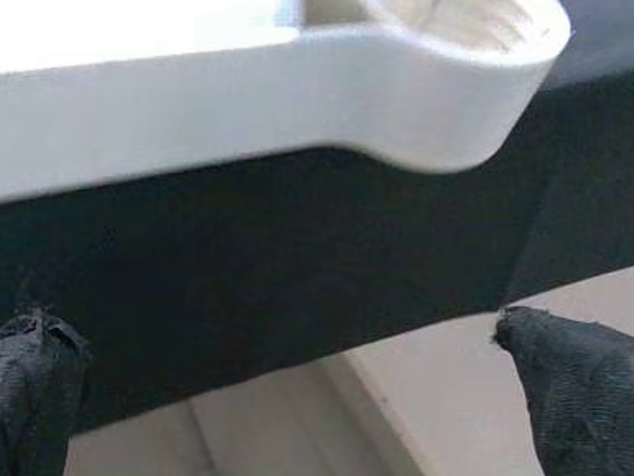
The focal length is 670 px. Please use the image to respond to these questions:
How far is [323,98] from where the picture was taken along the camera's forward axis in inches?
6.53

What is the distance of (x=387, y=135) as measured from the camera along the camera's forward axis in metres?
0.18

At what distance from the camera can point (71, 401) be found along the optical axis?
0.09 m

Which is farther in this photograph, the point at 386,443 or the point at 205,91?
the point at 386,443

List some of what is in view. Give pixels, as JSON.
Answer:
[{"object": "empty corner socket", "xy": [453, 25]}]

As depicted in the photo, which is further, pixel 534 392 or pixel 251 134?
pixel 251 134

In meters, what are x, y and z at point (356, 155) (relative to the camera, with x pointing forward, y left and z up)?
(0.191, -0.011, 0.022)

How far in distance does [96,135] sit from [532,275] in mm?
190

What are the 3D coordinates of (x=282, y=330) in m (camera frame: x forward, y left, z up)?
(0.228, 0.012, -0.031)

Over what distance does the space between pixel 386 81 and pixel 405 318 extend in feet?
0.37

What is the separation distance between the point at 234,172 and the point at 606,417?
0.373 feet

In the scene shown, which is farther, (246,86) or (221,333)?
(221,333)

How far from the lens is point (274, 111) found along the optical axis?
0.16 m

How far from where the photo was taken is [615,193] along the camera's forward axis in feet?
0.86

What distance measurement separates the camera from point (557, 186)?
0.24 metres

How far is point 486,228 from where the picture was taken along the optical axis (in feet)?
0.80

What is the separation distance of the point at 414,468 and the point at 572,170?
678 millimetres

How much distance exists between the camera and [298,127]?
0.17 metres
